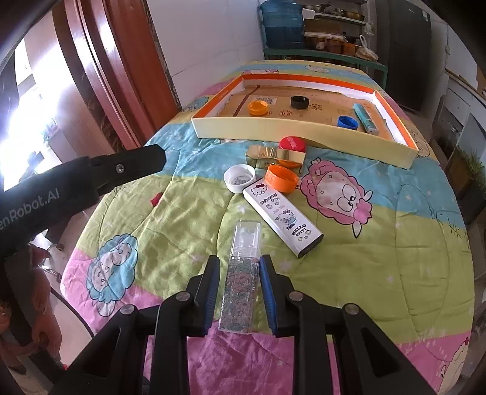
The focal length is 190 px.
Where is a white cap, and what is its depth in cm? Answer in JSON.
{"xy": [239, 177], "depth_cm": 17.8}
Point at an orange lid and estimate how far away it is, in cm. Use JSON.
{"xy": [280, 179], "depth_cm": 15.3}
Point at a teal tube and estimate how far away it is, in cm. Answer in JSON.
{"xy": [364, 117], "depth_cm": 21.2}
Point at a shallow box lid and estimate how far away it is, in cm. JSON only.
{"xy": [291, 129], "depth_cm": 19.3}
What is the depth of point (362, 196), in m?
0.15
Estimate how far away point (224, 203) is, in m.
0.17
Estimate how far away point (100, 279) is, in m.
0.14
